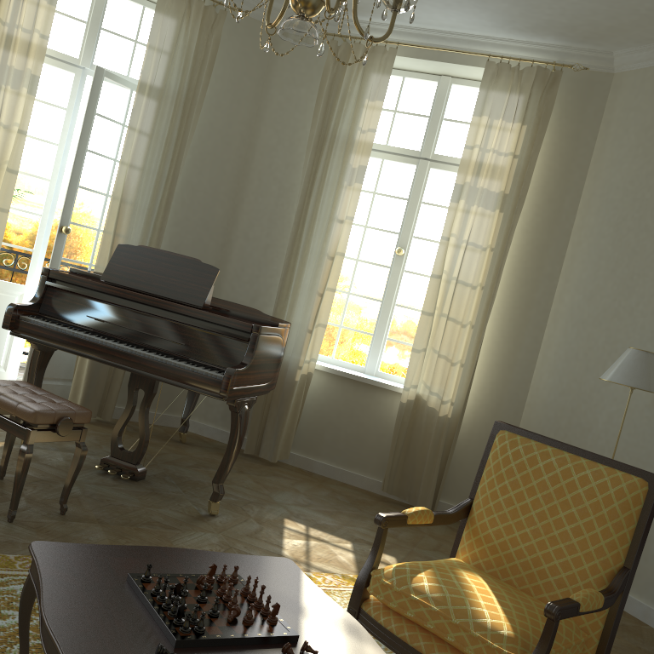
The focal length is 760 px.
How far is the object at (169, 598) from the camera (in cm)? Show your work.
Endpoints: (173, 587), (163, 611)
Physical span ≈ 6.8 cm
Span in pixels = √((173 − 163)² + (611 − 587)²) = 26 px
Distance from the camera = focal length × physical span / span in pixels = 760 × 6.8 / 26 = 198.8 cm
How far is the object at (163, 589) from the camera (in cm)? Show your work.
Endpoints: (167, 577), (159, 601)
Physical span ≈ 6.8 cm
Span in pixels = √((167 − 159)² + (601 − 577)²) = 25 px
Distance from the camera = focal length × physical span / span in pixels = 760 × 6.8 / 25 = 206.7 cm
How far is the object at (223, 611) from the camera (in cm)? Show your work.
Endpoints: (128, 575), (296, 645)
Physical span ≈ 49.8 cm
Span in pixels = √((296 − 128)² + (645 − 575)²) = 182 px
Distance from the camera = focal length × physical span / span in pixels = 760 × 49.8 / 182 = 208.0 cm
